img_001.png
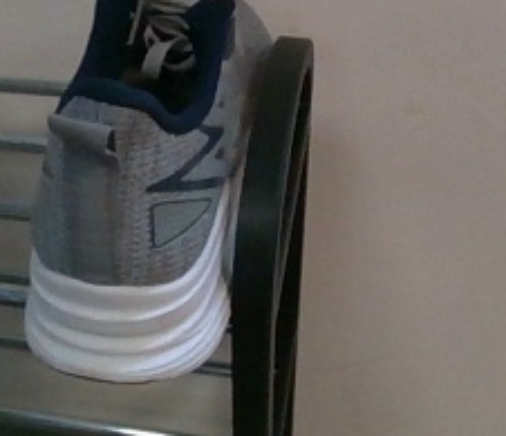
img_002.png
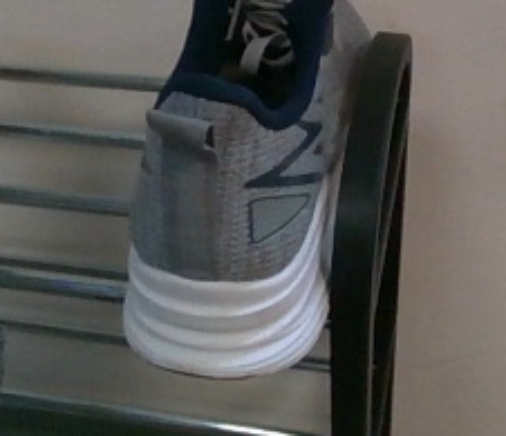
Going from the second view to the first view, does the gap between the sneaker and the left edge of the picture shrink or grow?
shrink
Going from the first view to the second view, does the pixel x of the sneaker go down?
no
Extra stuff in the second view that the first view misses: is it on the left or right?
left
